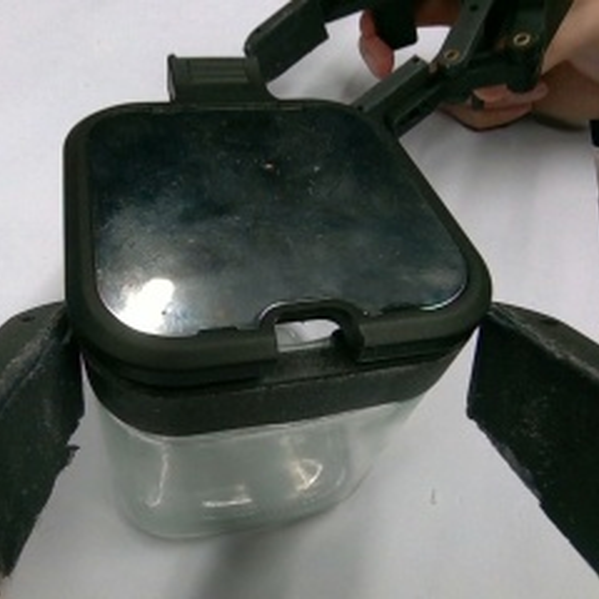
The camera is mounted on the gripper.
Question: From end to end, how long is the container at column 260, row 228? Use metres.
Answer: 0.12 metres.

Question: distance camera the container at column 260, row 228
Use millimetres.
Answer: 103 millimetres.

